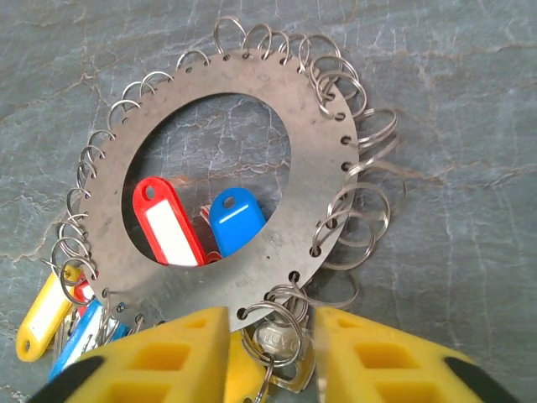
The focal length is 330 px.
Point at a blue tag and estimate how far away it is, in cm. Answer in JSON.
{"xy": [236, 216], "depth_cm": 13.3}
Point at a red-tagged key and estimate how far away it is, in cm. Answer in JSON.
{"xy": [169, 230], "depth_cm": 13.3}
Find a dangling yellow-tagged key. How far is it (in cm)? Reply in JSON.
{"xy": [51, 306], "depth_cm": 15.8}
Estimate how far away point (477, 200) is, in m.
0.11
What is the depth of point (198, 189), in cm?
15.7
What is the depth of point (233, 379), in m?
0.12
